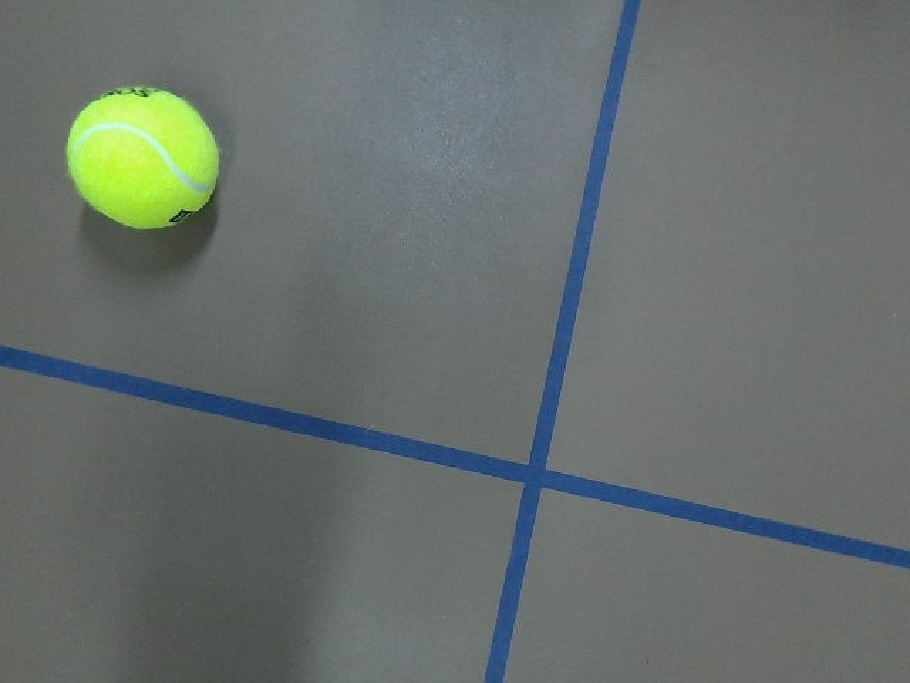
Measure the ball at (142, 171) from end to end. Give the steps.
Actual span ≈ 6.6 cm
Edges: (142, 87), (142, 228)
Span in the image = 228 - 87 = 141 px
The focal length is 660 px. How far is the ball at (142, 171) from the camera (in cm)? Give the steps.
Distance = focal length · actual span / span in the image = 660 · 6.6 / 141 = 30.9 cm
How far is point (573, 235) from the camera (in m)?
0.39
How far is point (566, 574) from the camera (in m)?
0.36
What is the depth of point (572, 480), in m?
0.37
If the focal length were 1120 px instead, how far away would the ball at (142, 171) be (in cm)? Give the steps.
Distance = focal length · actual span / span in the image = 1120 · 6.6 / 141 = 52.4 cm
